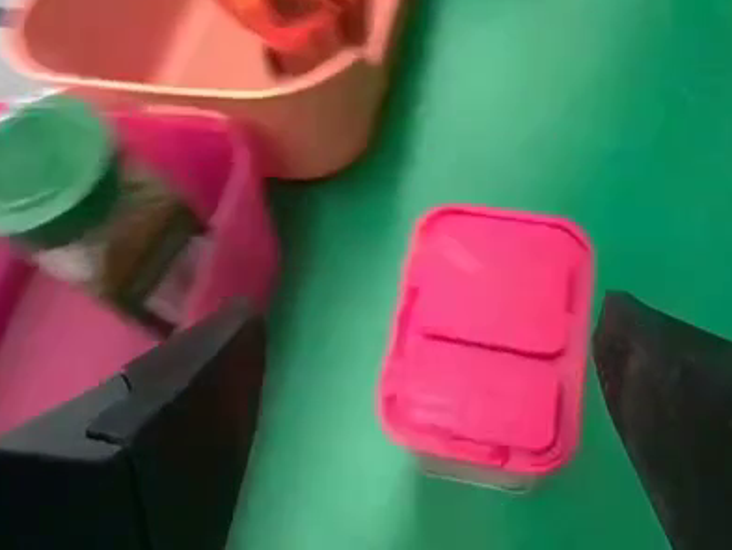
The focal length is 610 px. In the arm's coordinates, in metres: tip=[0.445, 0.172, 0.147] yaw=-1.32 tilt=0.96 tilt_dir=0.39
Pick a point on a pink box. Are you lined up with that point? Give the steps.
Pink box: pixel (488, 336)
Spot straight below the gripper: (450, 400)
Error right in the picture ≈ 0.011 m
Error up in the picture ≈ 0.015 m
Picture right, in the arm's axes = (cos(yaw), sin(yaw)) = (cos(-1.32), sin(-1.32)) = (0.248, -0.969)
Picture up, in the arm's axes = (-sin(yaw), cos(yaw)) = (0.969, 0.248)
Move = error right × picture right + error up × picture up = 0.011 × (0.248, -0.969) + 0.015 × (0.969, 0.248) = (0.017, -0.007) m
Target = tip + move = (0.445, 0.172) + (0.017, -0.007) = (0.462, 0.165) m
Length of the move = √(0.017² + (-0.007)²) = 0.018 m
Lined up (within 0.02 m)? 0.018 < 0.02, so yes
